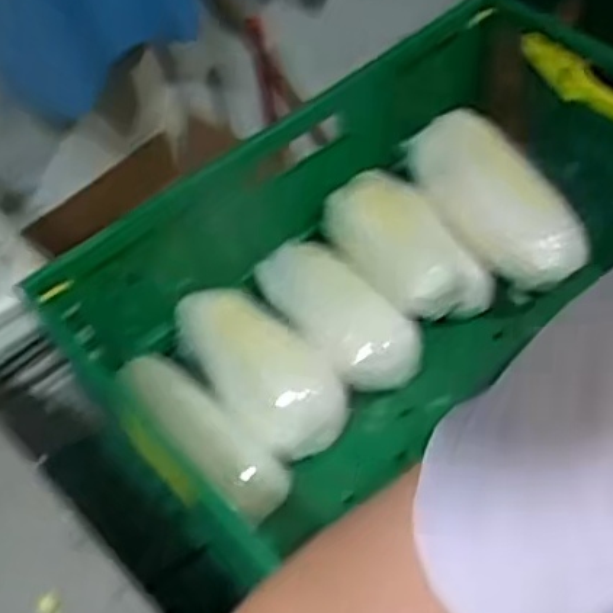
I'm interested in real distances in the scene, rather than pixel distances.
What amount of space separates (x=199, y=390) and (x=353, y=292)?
0.176 metres

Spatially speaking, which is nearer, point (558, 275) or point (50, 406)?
point (558, 275)

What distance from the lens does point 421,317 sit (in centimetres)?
88.1

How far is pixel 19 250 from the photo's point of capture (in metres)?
0.949

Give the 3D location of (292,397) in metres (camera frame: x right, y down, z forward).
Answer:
(-0.012, 0.083, 0.793)

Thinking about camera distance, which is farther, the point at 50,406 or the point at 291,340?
the point at 50,406

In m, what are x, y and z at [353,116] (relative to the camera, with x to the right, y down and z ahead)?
(0.049, -0.193, 0.900)

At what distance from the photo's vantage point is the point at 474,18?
3.055 feet

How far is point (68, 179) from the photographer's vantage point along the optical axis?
1263mm

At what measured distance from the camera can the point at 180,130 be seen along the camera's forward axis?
133.2cm

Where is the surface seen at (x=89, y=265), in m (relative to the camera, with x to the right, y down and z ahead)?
(-0.185, -0.035, 0.777)

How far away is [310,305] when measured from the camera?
85.9 centimetres

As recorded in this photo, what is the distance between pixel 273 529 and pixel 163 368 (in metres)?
0.194

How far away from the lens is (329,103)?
873 millimetres

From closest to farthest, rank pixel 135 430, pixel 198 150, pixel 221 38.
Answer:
pixel 135 430
pixel 221 38
pixel 198 150

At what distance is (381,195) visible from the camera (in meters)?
0.882

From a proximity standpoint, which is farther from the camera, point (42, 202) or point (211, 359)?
point (42, 202)

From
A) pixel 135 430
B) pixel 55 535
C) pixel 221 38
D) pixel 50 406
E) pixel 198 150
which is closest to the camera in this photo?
pixel 55 535

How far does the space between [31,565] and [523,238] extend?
1.770 feet

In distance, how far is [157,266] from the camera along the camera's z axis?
2.747 ft

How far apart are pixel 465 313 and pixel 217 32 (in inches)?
21.16

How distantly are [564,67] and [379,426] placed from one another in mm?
419

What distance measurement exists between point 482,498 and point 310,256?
2.223ft
